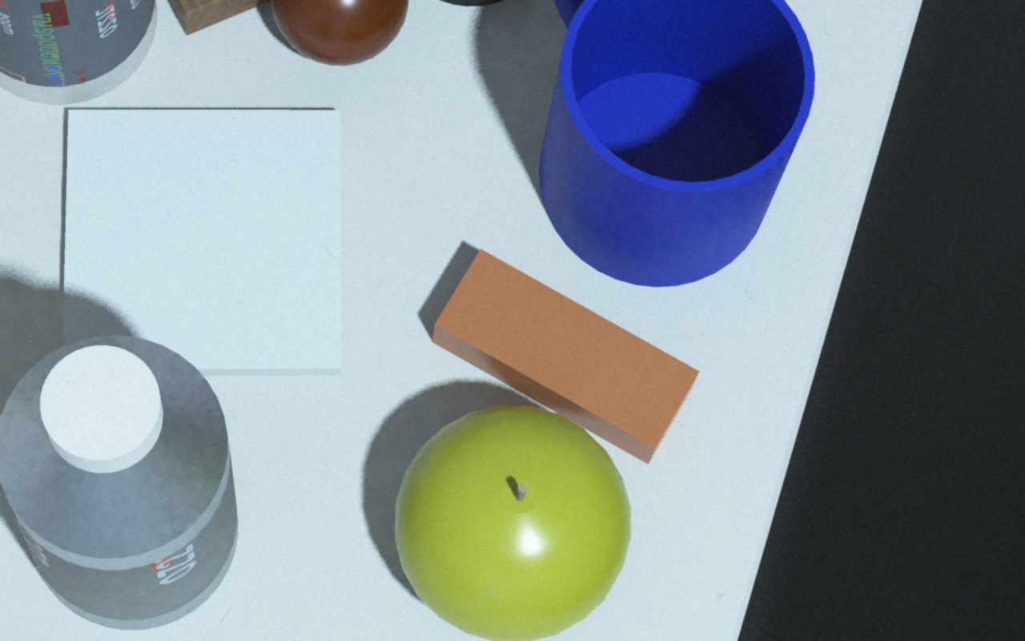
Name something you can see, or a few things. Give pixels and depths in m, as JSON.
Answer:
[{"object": "block", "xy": [564, 356], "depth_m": 0.849}, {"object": "bottle", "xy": [121, 480], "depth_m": 0.728}]

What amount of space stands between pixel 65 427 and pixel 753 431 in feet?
0.79

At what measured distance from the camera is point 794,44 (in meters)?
0.82

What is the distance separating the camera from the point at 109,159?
871mm

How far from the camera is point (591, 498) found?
0.80 meters

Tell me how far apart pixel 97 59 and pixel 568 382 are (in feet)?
0.57

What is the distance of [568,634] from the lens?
84.3cm

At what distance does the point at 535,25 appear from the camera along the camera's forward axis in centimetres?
90.2

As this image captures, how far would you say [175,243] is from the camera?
2.836 feet

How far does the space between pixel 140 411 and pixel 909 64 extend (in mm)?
1147

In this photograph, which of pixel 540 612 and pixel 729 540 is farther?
pixel 729 540

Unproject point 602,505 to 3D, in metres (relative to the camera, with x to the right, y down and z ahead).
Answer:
(0.025, 0.052, 0.799)

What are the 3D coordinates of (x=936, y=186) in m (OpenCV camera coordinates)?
(0.264, -0.084, 1.768)

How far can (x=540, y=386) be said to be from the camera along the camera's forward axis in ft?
2.79

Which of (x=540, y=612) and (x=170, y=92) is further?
(x=170, y=92)

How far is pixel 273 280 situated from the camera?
2.831 ft

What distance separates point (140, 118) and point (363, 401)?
0.11 metres
